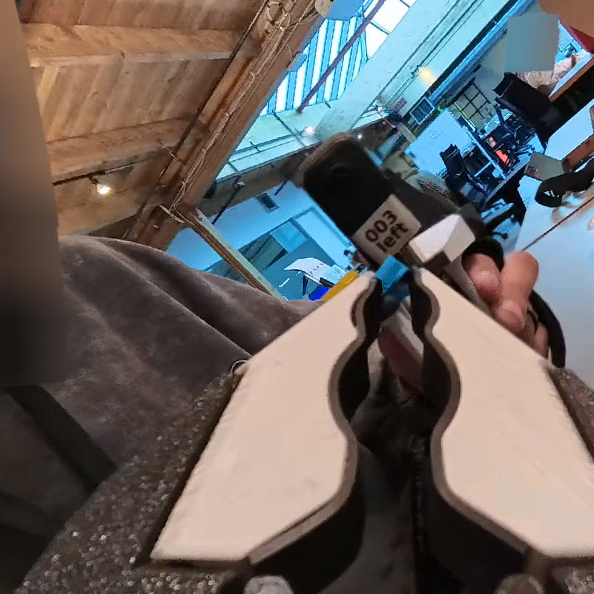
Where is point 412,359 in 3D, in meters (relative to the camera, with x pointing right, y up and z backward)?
(0.067, -0.037, -0.270)

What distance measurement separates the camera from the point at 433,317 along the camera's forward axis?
10.7 centimetres

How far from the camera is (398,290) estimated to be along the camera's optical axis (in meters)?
0.154

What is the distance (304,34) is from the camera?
514.4cm

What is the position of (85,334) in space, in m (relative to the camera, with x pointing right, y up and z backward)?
(-0.134, -0.028, -0.362)

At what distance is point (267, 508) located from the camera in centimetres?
7.0

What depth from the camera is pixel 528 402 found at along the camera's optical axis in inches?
3.12

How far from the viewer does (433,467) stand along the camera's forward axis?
0.229 feet

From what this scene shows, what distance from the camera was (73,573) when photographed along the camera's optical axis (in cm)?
6.7

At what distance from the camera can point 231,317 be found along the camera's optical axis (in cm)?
42.9

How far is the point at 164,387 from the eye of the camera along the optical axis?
14.12 inches
